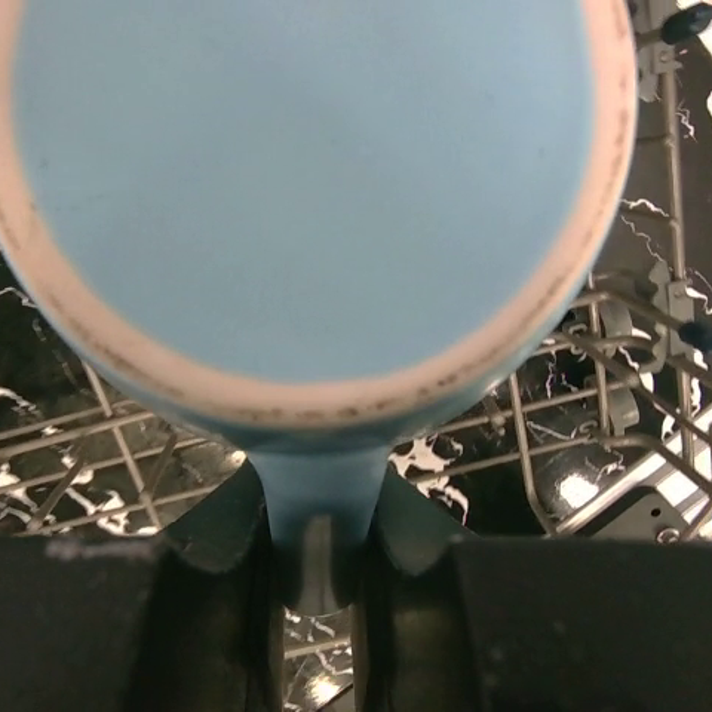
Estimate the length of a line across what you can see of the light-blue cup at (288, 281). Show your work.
Physical span ≈ 5.9 cm
Edge pixels: (24, 281), (580, 281)
Apparent span = 580 - 24 = 556 px
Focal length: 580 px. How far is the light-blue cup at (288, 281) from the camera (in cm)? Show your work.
Distance = focal length · physical span / apparent span = 580 · 5.9 / 556 = 6.2 cm
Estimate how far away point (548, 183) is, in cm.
6.1
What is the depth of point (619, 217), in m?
0.295
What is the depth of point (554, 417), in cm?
33.1
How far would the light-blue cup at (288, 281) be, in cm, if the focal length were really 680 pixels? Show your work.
Distance = focal length · physical span / apparent span = 680 · 5.9 / 556 = 7.2 cm
